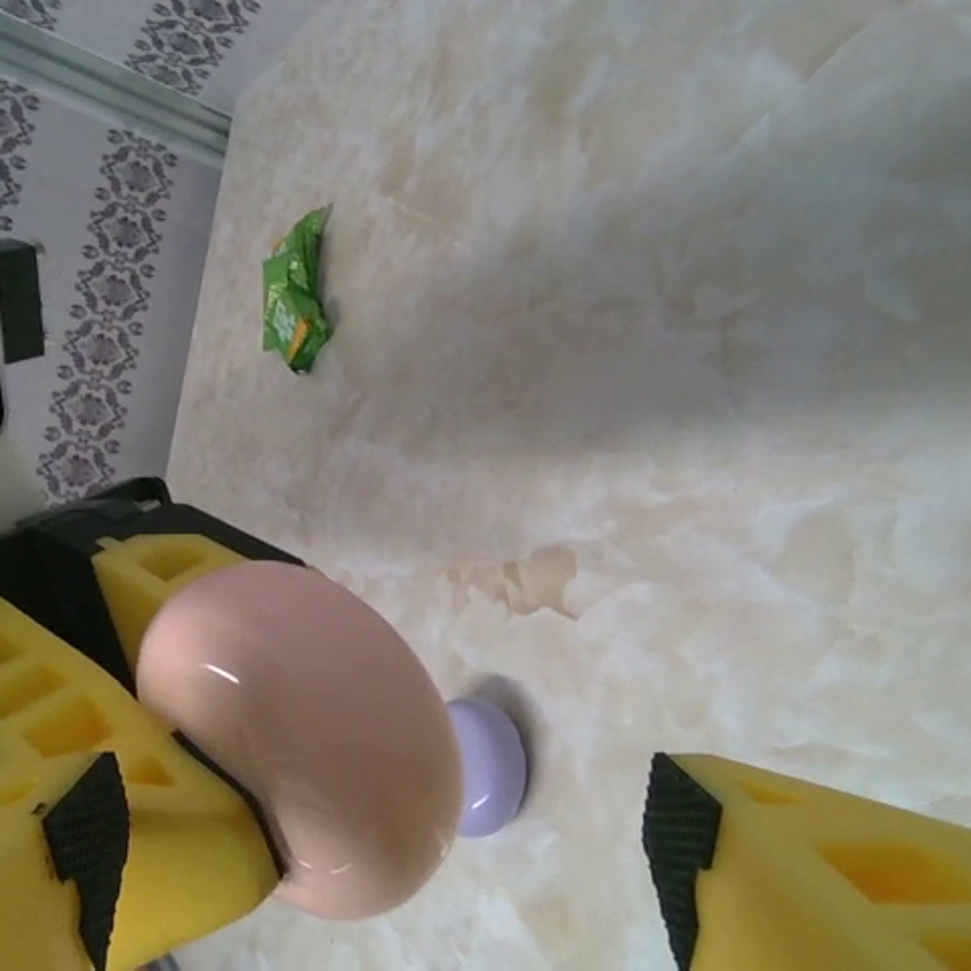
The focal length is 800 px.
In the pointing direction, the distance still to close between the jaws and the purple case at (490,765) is 139 mm.
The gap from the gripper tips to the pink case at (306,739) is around 12 mm.
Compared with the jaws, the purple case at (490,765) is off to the right.
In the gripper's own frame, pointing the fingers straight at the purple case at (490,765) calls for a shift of 37 mm right and 133 mm down.
